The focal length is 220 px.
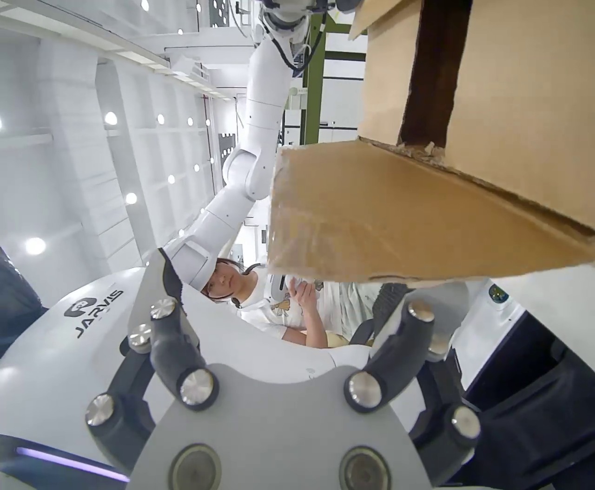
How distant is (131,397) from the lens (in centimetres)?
6.4

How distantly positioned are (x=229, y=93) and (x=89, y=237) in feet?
17.095

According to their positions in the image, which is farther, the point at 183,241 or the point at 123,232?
the point at 123,232

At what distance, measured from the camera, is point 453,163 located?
128 millimetres

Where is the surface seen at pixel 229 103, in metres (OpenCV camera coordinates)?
(-1.866, -4.043, 6.598)

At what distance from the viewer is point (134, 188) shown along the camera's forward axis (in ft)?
15.092

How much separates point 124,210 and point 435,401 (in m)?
5.667

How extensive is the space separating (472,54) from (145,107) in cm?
616.8

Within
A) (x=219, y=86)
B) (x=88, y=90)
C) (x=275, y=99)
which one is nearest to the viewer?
(x=275, y=99)

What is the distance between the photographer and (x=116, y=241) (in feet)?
14.174

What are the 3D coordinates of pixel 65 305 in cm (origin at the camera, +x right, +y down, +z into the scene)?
(-27.5, 8.5, 25.2)

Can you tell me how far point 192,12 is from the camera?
5.338 metres

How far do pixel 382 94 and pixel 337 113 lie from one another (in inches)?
67.06

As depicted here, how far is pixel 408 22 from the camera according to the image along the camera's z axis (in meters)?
0.172

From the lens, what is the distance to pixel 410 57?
0.176m

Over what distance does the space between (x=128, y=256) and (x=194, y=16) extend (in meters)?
6.396

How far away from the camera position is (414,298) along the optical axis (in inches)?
3.00

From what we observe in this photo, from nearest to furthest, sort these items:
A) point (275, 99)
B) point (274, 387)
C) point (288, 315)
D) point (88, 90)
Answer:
point (274, 387), point (275, 99), point (288, 315), point (88, 90)

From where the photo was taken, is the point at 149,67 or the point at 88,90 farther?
the point at 149,67

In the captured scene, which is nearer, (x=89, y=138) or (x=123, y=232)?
(x=89, y=138)

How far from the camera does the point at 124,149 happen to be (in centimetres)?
432.1

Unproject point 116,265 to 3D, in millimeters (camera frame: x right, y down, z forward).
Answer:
(-3509, 594, 4339)

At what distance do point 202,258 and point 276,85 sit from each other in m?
0.388
